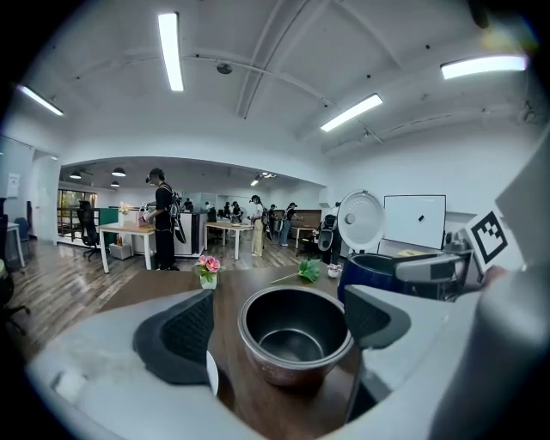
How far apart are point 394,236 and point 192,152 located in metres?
4.360

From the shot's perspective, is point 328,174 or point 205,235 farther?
point 328,174

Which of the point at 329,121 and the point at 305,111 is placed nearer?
the point at 329,121

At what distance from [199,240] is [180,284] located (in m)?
2.542

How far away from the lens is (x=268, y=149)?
2863mm

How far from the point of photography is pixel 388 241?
7.282 ft

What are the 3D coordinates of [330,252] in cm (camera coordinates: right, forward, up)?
(113.5, 278.7, -60.3)

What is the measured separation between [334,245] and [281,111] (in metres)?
3.198

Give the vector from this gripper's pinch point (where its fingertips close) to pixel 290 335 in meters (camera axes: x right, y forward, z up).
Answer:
(0.021, 0.190, -0.254)

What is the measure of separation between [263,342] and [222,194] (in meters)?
5.278

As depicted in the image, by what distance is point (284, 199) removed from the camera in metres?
5.486

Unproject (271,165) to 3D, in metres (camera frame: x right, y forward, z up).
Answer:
(-0.203, 2.929, 1.424)

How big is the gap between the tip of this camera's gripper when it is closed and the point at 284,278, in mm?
597

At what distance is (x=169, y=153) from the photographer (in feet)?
6.569

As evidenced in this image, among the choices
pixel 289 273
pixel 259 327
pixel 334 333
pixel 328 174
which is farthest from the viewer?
pixel 328 174

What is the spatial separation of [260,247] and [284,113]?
3.216 meters

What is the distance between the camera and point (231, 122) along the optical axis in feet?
7.915

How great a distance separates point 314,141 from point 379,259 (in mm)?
3739

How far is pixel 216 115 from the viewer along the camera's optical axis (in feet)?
7.333

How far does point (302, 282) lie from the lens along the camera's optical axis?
2.082 feet

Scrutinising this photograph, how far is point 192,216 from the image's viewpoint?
7.853 feet

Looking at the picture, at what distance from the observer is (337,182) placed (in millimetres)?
3488

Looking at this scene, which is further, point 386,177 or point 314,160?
point 314,160

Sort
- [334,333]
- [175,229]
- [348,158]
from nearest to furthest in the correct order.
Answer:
[334,333], [175,229], [348,158]

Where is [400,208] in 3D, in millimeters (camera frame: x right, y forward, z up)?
(2273, 1942, 322)

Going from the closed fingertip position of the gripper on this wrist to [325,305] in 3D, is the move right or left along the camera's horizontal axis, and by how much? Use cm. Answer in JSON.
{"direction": "right", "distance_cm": 10.6}

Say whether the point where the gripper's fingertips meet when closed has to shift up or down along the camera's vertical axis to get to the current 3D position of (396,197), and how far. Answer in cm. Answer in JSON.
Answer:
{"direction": "up", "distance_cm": 59.8}
